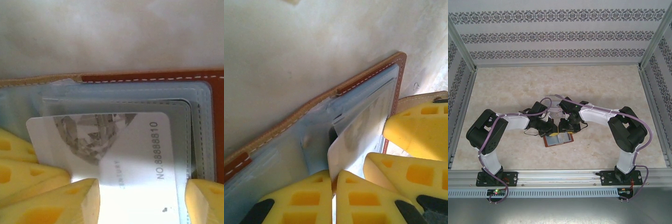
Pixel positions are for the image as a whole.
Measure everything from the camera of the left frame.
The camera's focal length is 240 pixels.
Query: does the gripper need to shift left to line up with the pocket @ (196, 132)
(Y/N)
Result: N
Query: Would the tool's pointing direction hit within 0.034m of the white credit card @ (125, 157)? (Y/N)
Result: Y
